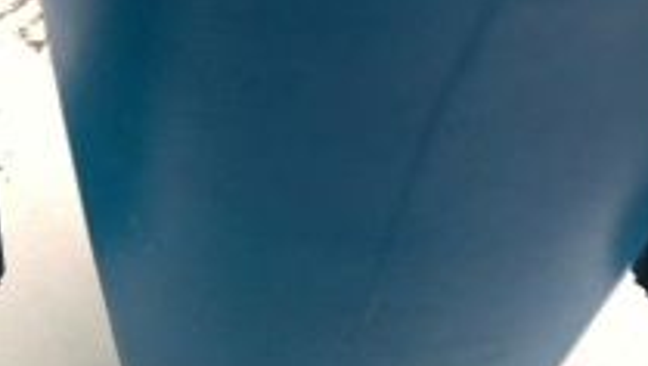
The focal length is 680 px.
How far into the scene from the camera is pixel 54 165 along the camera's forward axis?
0.190 metres

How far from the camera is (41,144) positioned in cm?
19.4

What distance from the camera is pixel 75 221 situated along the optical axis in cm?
18.1

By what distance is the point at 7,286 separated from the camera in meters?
0.168

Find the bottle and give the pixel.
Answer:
(401, 94)

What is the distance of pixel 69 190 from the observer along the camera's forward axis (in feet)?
0.610

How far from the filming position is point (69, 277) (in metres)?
0.172

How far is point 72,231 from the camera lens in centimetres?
17.9

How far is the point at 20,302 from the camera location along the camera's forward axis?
0.166 meters
